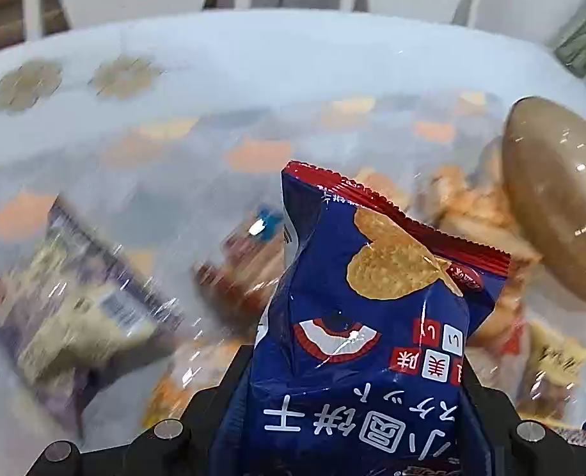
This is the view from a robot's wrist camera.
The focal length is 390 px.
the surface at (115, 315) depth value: 7.7 in
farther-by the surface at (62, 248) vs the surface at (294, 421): 4.4 in
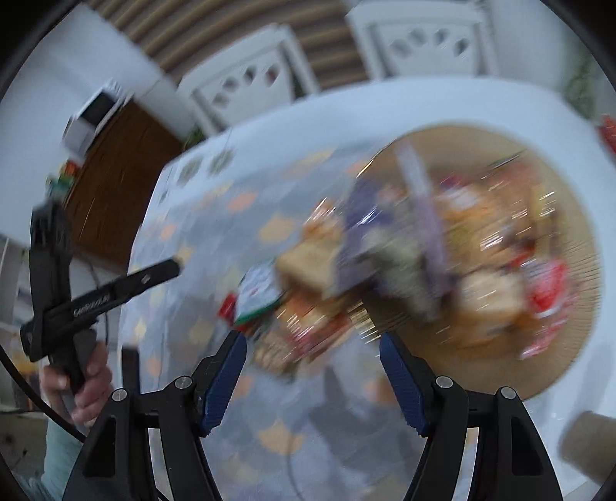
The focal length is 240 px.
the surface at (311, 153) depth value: 13.6 in
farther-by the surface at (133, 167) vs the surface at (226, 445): 33.1 in
